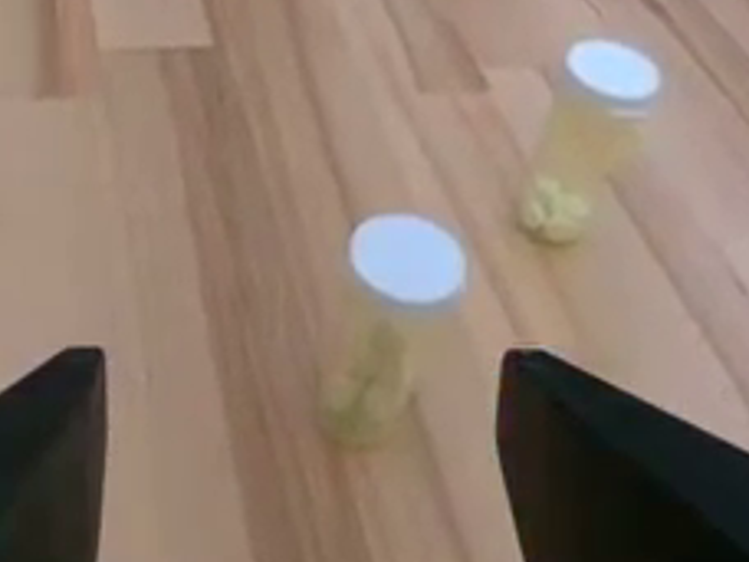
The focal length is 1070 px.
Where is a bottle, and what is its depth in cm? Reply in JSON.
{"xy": [606, 80], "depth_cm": 29.3}
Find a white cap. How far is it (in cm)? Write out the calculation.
Position in the image: (402, 248)
Endpoints: (353, 262), (464, 262)
Apparent size = 464 − 353 = 111 px
Real size ≈ 2.5 cm
Depth = focal length × real size / apparent size = 1070 × 2.5 / 111 = 24.1 cm
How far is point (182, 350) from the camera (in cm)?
29.2
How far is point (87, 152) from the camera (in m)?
0.343
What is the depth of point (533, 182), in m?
0.333
